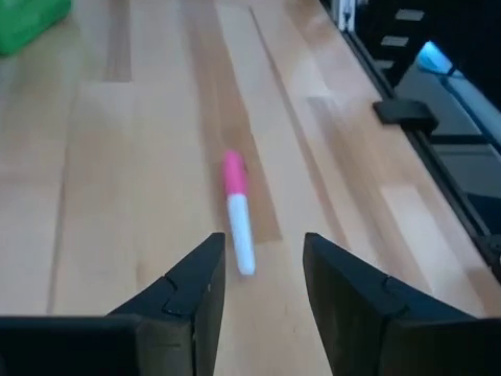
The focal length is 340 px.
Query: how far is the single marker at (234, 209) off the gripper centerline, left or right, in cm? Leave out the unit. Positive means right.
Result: -1
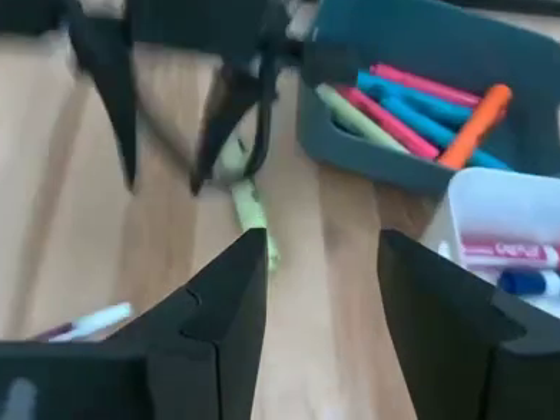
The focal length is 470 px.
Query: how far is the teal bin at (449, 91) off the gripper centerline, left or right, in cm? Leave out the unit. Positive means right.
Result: 13
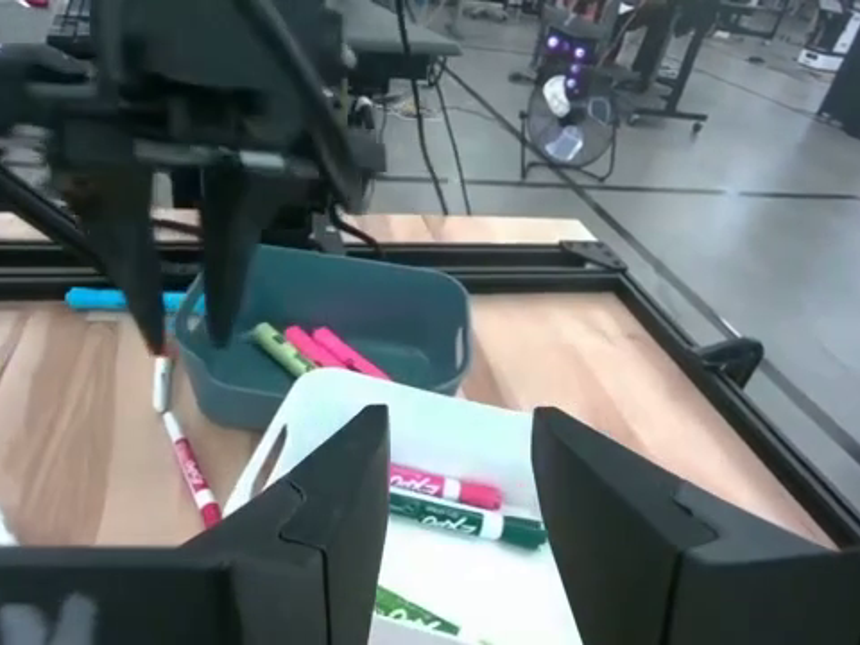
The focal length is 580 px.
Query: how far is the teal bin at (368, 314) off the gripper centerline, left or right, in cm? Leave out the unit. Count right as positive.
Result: -5
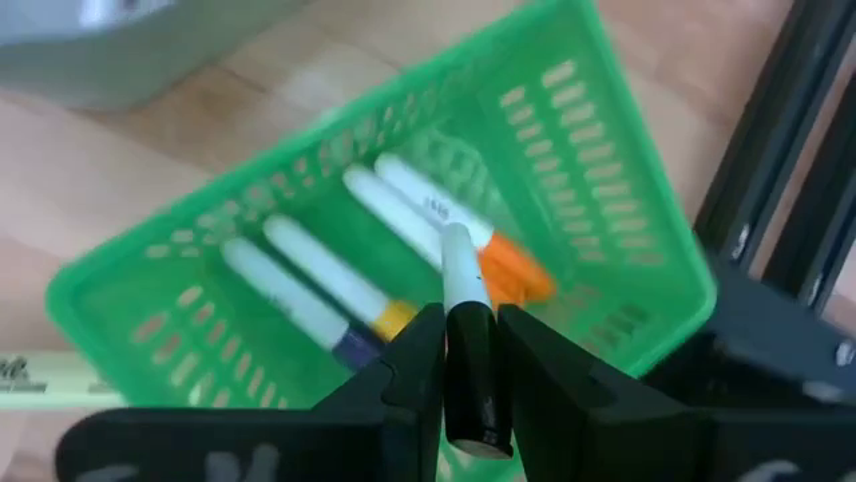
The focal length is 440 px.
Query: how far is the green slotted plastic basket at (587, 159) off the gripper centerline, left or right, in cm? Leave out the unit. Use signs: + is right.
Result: 4
